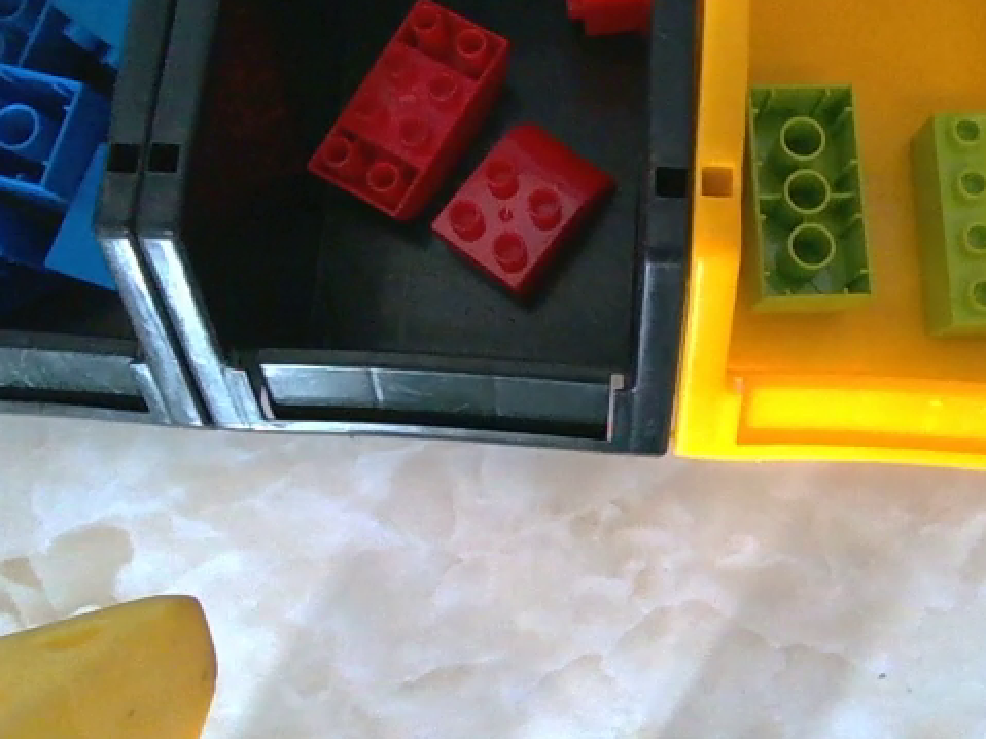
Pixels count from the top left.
Which side of centre, left or right, is the only one the part of the black bin near (324, 313) is present in?
Answer: Left
If the camera image were flipped horizontally, on which side of the blue brick near (25, 128) would the green brick near (803, 169) appear, right or left?
Answer: Left
A card covers exactly one half of the image, left or right. Which half must it be if the green brick near (803, 169) is showing?
Answer: Left
